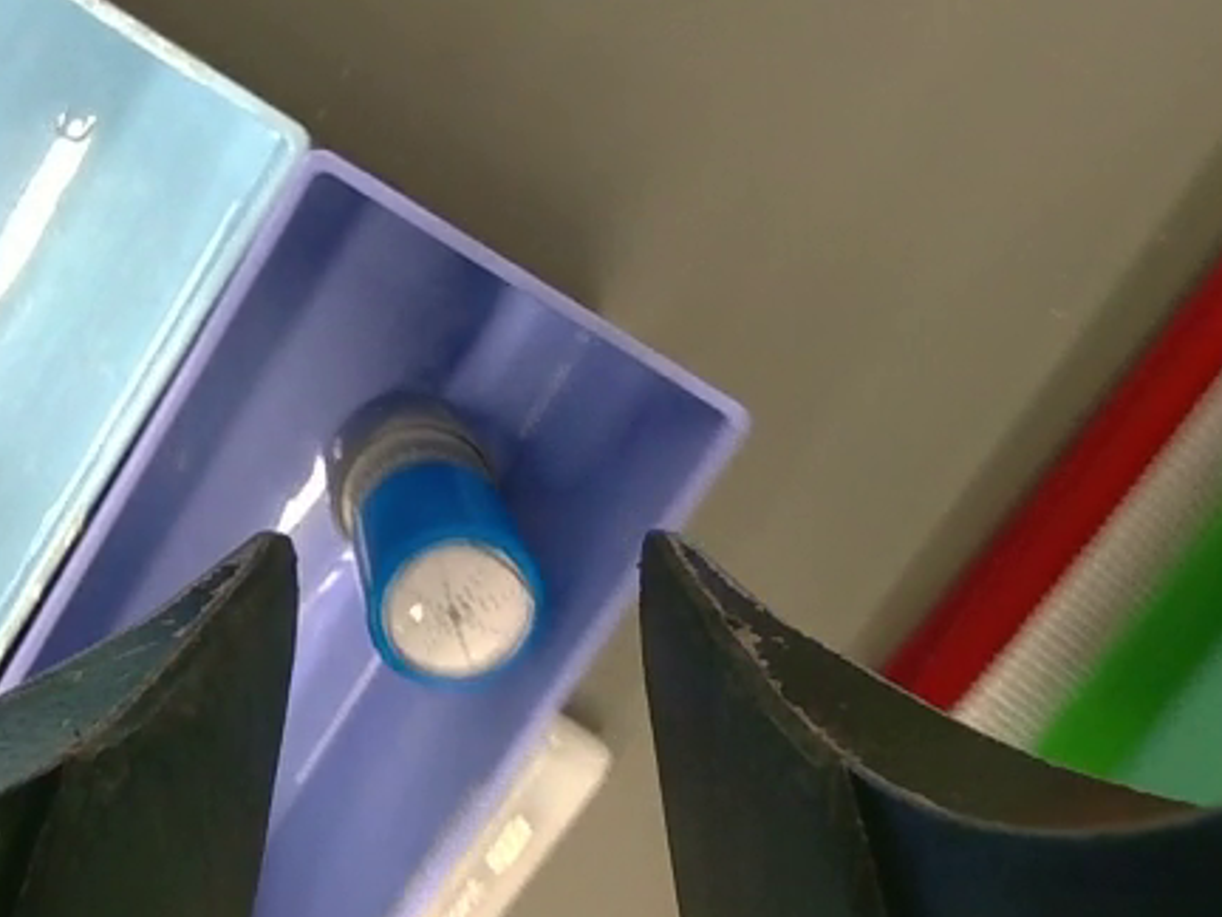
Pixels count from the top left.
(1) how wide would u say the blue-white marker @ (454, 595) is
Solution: 25 millimetres
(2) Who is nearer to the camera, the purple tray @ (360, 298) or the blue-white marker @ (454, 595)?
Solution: the blue-white marker
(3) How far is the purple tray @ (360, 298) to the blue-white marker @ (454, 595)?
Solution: 74 millimetres
